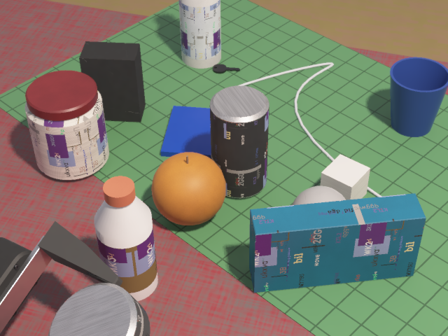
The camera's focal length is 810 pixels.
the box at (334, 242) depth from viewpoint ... 80.9 cm
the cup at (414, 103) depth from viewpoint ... 98.8 cm
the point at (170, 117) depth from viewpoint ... 105.5 cm
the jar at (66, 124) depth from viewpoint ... 91.8 cm
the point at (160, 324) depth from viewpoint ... 82.0 cm
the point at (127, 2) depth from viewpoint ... 255.7 cm
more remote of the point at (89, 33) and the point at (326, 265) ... the point at (89, 33)
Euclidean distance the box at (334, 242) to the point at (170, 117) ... 33.6 cm
